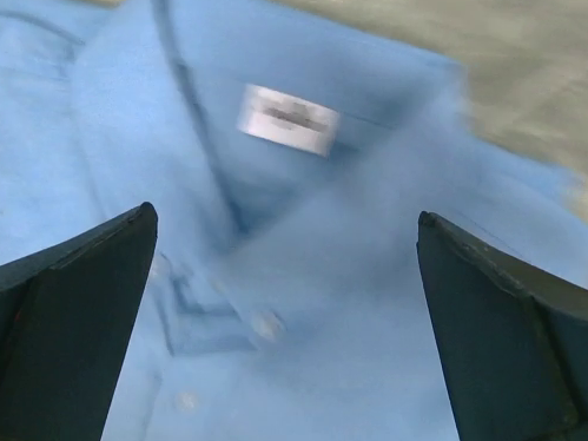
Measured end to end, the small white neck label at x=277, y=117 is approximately 4.3 cm.
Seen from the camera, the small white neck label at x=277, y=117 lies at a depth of 20.4 cm.
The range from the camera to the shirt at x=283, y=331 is 20.9 cm.
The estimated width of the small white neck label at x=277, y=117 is 2.1 cm.
